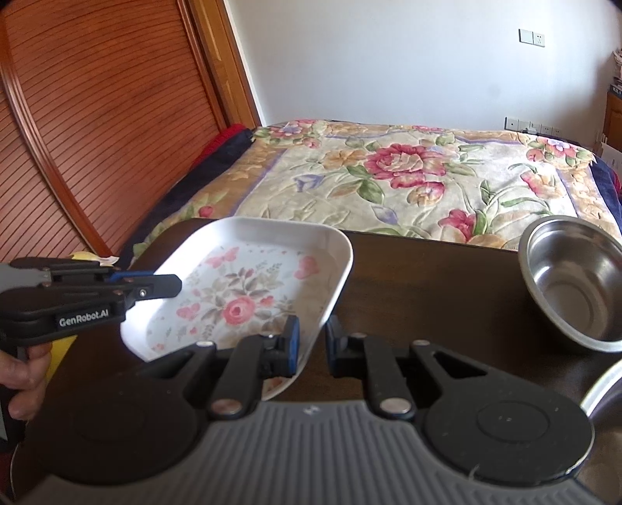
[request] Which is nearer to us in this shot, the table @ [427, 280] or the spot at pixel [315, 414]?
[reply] I'd say the spot at pixel [315, 414].
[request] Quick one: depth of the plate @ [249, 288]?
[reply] About 19.0 centimeters.
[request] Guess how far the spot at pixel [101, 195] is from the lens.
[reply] About 65.1 centimeters.
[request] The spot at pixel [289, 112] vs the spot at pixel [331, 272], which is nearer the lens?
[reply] The spot at pixel [331, 272] is nearer.
